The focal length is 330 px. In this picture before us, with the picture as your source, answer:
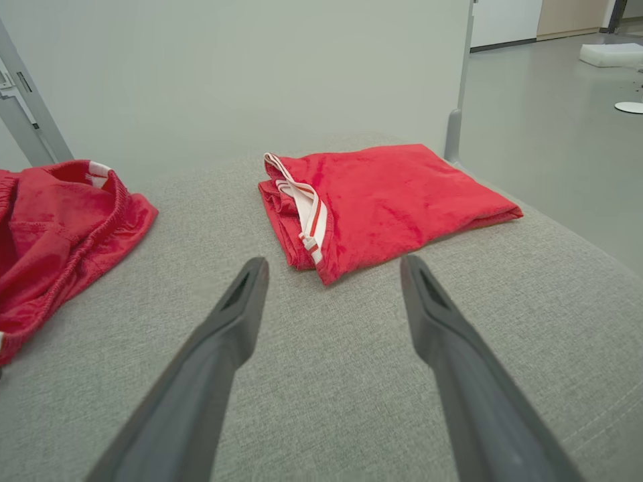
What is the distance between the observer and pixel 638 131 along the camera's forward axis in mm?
1387

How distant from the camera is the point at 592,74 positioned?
2.069 meters

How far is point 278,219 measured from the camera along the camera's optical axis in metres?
0.305

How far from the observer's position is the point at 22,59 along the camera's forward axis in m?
0.554

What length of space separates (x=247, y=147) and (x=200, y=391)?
0.778 m

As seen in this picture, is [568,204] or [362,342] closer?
[362,342]

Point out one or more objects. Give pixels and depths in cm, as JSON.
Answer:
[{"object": "folded garment", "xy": [389, 201], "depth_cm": 29.7}]

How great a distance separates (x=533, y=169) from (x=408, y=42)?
78.5cm

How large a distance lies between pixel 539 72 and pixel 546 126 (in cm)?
102.8

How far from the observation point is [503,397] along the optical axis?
0.063 m

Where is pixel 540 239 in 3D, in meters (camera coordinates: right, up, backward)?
(0.188, 0.001, -0.282)

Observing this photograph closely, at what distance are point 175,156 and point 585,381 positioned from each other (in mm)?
778

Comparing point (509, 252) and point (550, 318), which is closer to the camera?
point (550, 318)

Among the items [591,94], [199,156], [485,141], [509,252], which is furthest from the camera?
[591,94]

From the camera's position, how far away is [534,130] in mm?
1514

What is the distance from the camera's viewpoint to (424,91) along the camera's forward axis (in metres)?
0.877

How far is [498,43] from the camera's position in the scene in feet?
9.656

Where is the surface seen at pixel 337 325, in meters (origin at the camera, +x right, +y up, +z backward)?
(0.011, -0.057, -0.223)
